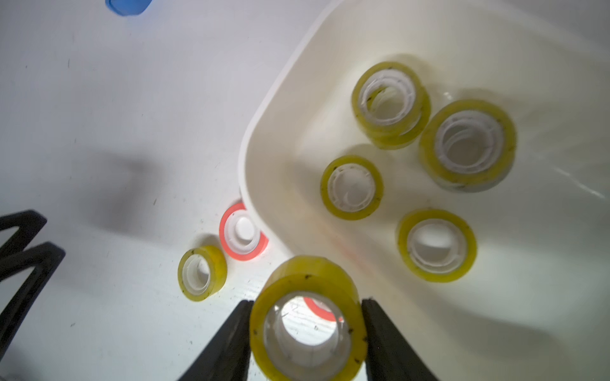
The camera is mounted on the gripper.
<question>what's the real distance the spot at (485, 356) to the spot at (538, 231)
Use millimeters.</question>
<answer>90 mm</answer>
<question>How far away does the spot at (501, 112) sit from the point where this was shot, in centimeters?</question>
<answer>12.5 cm</answer>
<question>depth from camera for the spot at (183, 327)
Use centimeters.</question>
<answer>23.1 cm</answer>
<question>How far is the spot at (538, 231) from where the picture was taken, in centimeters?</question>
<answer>14.6 cm</answer>
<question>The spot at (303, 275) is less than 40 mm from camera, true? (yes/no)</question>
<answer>no</answer>
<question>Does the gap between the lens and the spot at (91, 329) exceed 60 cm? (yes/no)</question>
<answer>no</answer>
